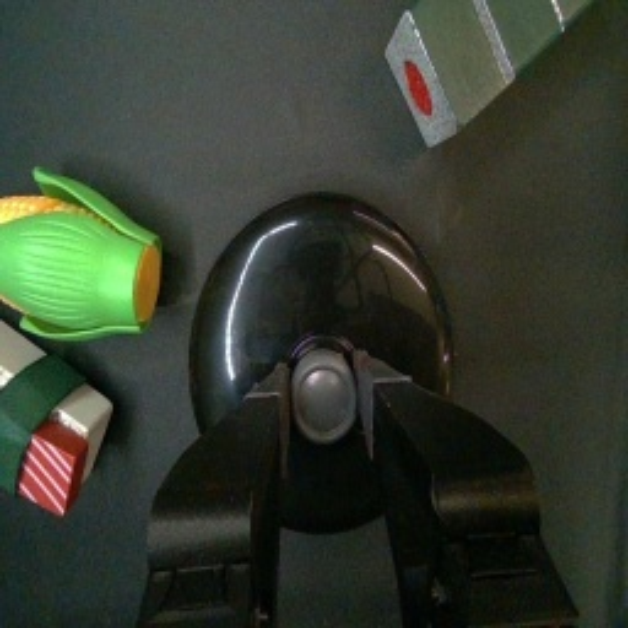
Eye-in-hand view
In this photo, of the surface at (180, 523) and the surface at (131, 430), the one closer to the camera is the surface at (180, 523).
A straight line from the surface at (180, 523) to the surface at (131, 430) would be fourteen centimetres long.
The estimated depth of the surface at (150, 40) from the camera is eighteen centimetres.
The distance from the camera to the surface at (182, 94) comes out to eighteen centimetres.
Relative to the camera, the surface at (145, 148) sits at a depth of eighteen centimetres.
The z-distance from the camera to the surface at (592, 364) is nineteen centimetres.
Along the camera's viewing axis, the surface at (379, 84) is eighteen centimetres out.
The distance from the surface at (182, 94) to the surface at (379, 84) is nine centimetres.
